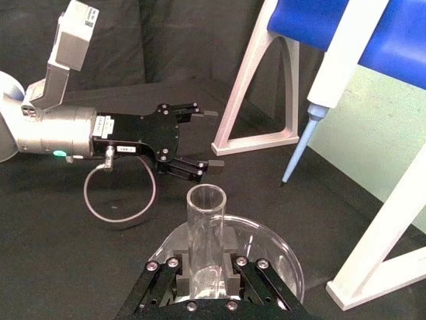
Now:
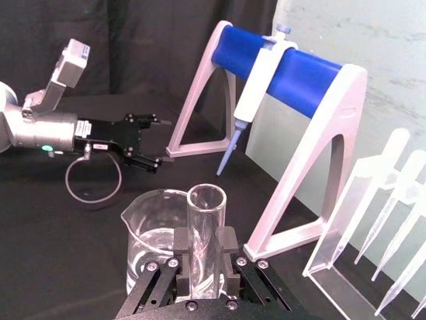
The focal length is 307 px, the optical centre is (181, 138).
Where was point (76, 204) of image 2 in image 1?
[100, 223]
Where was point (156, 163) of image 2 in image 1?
[200, 169]
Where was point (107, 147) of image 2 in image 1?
[135, 149]
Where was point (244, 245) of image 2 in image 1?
[328, 283]
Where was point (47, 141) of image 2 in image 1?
[58, 145]
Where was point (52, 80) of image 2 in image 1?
[50, 62]
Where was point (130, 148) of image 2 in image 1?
[165, 150]
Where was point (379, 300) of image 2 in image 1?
out of view
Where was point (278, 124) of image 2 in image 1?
[346, 109]
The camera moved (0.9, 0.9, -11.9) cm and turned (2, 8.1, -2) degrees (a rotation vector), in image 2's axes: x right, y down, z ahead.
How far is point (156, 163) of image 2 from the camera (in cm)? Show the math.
In image 1: (200, 169)
Lens distortion: small
Without the rotation = (200, 169) rotated by (-2, -8.1, 2) degrees = (155, 180)
Disparity in y = 180 − 163 = 17 px
Pixels from centre = 180 − 138 = 42 px
Depth = (focal length × move down − pixels from centre × move ahead) / disparity = (307 × 0.9 − 42 × (-11.9)) / 17 = (276.3 − (-499.8)) / 17 = 776.1 / 17 = 45.7 cm
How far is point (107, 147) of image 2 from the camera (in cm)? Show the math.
In image 1: (135, 149)
Lens distortion: small
Without the rotation = (135, 149) rotated by (-2, -8.1, 2) degrees = (89, 158)
Disparity in x = 89 − 107 = -18 px
Pixels from centre = 89 − 181 = -92 px
Depth = (focal length × move right − pixels from centre × move ahead) / disparity = (307 × 0.9 − (-92) × (-11.9)) / (-18) = (276.3 − 1094.8) / (-18) = -818.5 / (-18) = 45.5 cm
